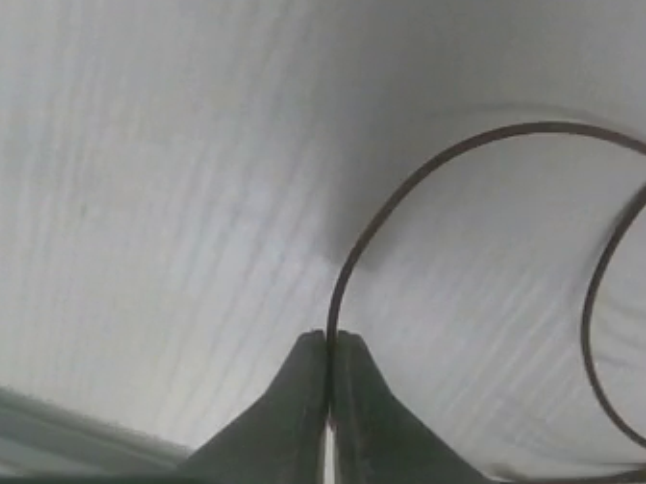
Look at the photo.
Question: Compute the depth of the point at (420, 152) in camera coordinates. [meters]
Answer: 0.139 m

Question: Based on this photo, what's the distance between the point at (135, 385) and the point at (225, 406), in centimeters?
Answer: 2.4 cm

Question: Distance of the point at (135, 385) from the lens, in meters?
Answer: 0.195 m

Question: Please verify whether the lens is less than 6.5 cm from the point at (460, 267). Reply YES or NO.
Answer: NO

